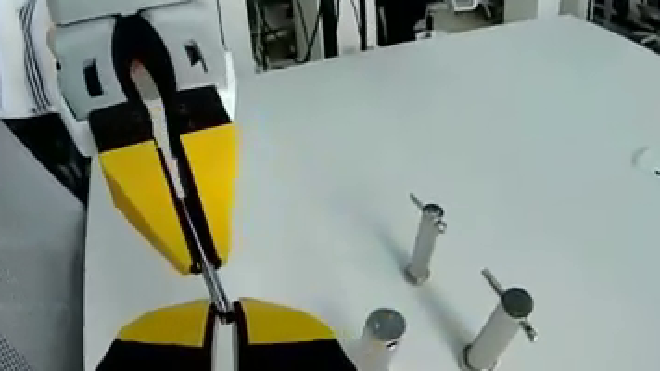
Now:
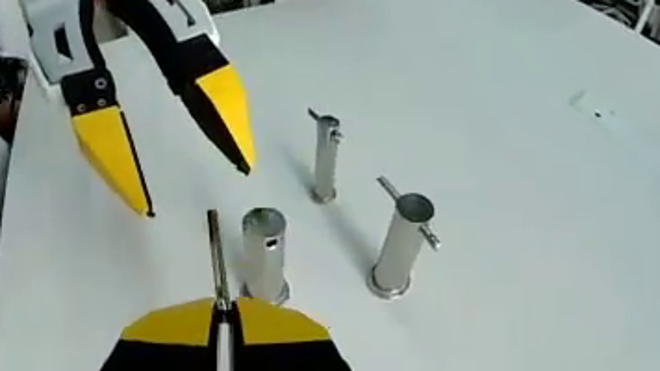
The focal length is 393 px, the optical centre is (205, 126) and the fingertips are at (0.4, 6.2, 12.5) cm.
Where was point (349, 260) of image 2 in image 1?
[440, 338]
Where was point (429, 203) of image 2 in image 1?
[528, 296]
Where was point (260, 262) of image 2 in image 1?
[376, 358]
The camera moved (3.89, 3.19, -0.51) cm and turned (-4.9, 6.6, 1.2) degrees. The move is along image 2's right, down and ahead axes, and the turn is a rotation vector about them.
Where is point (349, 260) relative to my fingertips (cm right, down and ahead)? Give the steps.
Match in image 1: (440, 338)
Lens distortion: too large to triangulate
Depth by eye ≈ 21.4 cm
Right of the camera ≈ 8.6 cm
Down from the camera ≈ 8.0 cm
Offset = (right, down, depth) - fingertips = (8.6, 8.0, 21.4) - (0.4, 6.2, 12.5) = (8.2, 1.8, 8.9) cm
Between the fingers? no
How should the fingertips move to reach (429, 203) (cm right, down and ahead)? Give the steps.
Match in image 1: (528, 296)
Lens distortion: too large to triangulate
Depth by eye ≈ 15.9 cm
Right of the camera ≈ 10.4 cm
Down from the camera ≈ 3.6 cm
Offset = (right, down, depth) - fingertips = (10.4, 3.6, 15.9) - (0.4, 6.2, 12.5) = (10.0, -2.6, 3.4) cm
Between the fingers? no
